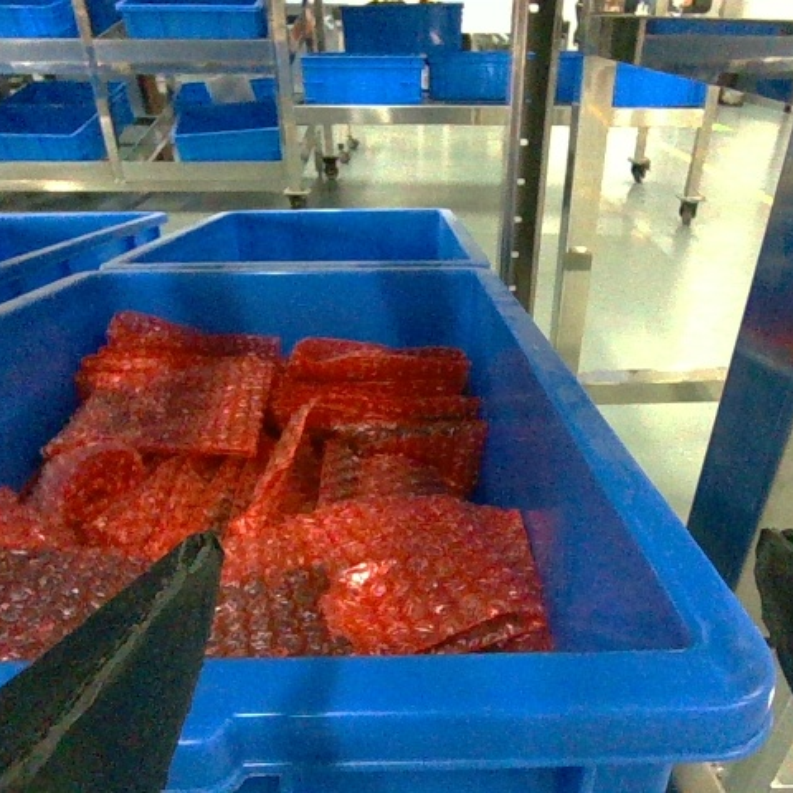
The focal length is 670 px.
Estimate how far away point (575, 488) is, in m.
0.243
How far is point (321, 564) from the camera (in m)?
0.292
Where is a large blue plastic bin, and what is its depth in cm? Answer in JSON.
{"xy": [392, 227], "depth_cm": 100.3}
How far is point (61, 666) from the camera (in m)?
0.071
